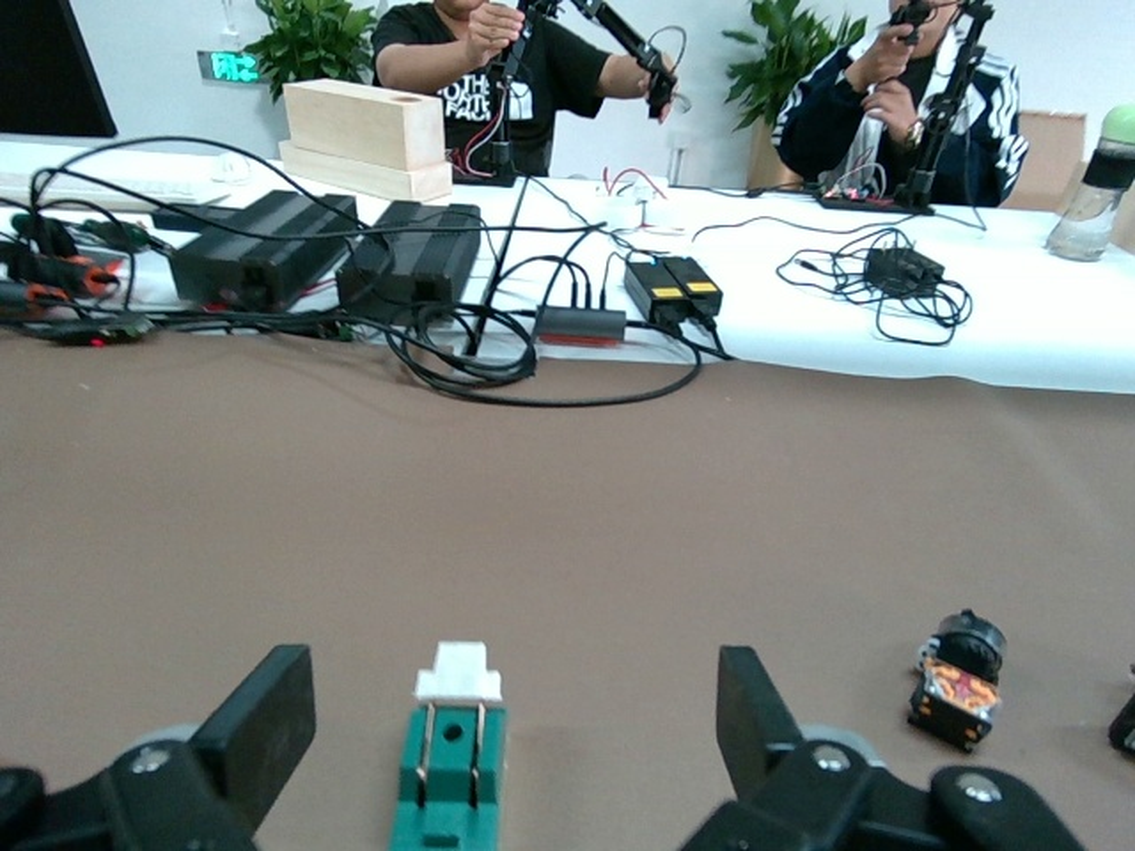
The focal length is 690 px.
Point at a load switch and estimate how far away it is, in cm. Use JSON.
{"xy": [453, 754], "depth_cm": 28.8}
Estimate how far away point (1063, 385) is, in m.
0.70
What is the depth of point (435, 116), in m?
1.06
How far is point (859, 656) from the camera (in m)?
0.40
